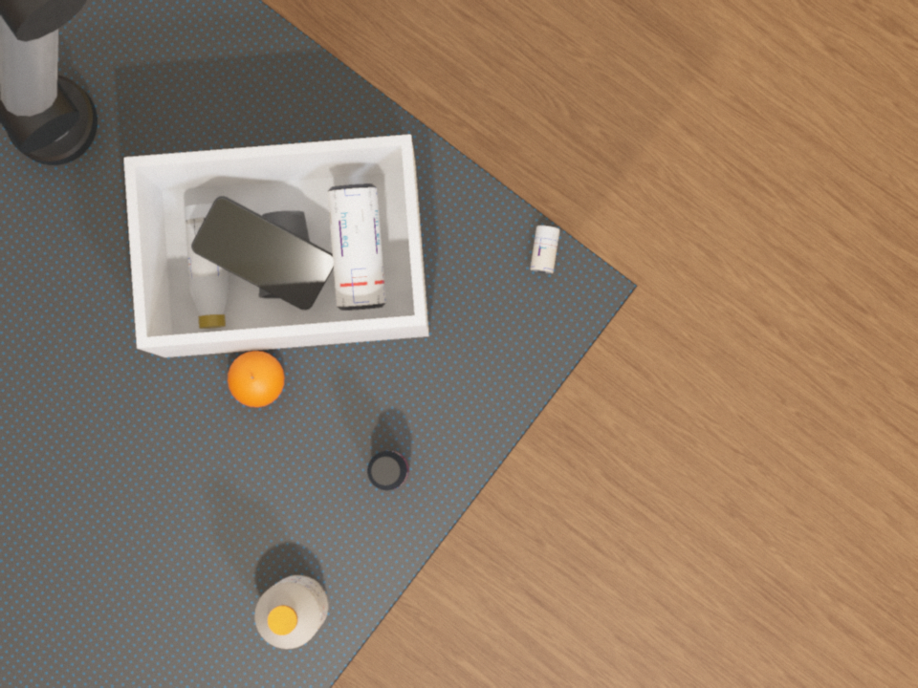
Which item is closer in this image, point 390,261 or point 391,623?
point 390,261

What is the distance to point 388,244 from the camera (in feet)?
6.427

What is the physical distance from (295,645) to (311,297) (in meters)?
0.375

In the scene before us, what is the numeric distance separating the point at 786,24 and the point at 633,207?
40.5cm

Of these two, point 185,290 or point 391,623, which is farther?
point 391,623

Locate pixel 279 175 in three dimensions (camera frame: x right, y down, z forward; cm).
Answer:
(-20.0, -18.8, 192.1)

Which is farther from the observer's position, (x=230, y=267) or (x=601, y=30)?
(x=601, y=30)

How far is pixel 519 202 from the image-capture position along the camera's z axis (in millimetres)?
1965

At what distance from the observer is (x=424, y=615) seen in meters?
2.835

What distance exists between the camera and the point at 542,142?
2.884m

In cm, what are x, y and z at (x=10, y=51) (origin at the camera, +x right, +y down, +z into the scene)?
(-43.0, -28.1, 165.4)

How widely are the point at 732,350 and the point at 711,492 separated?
0.784 feet

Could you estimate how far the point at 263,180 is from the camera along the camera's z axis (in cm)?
194.4

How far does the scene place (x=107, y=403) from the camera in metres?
1.951

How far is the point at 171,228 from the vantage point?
1960 millimetres

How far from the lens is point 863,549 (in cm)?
284.1

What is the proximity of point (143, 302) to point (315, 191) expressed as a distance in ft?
0.895

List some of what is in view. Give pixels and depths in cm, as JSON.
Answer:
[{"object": "bottle", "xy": [205, 274], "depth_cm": 191.3}]
